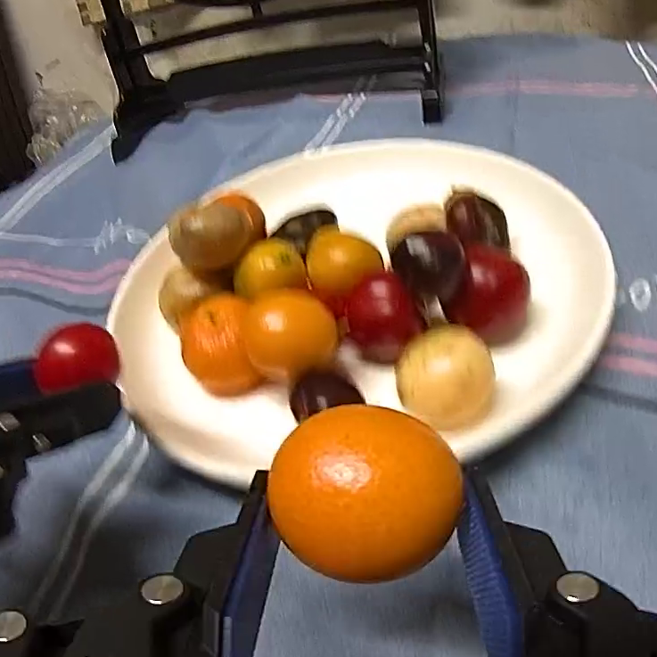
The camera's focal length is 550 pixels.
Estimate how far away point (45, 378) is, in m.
0.165
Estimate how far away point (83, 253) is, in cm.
38.2
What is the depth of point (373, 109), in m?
0.498
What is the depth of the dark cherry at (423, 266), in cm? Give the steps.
True size ≈ 3.0 cm
Endpoints: (391, 266), (464, 266)
Size in pixels = 464 − 391 = 73 px
Distance = focal length × true size ÷ size in pixels = 550 × 3.0 ÷ 73 = 22.6 cm
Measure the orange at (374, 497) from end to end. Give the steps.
True size ≈ 3.7 cm
Endpoints: (272, 466), (455, 522)
Size in pixels = √((455 − 272)² + (522 − 466)²) = 191 px
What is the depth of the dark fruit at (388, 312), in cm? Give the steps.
True size ≈ 3.2 cm
Endpoints: (351, 339), (412, 295)
Size in pixels = √((412 − 351)² + (339 − 295)²) = 75 px
Distance = focal length × true size ÷ size in pixels = 550 × 3.2 ÷ 75 = 23.5 cm
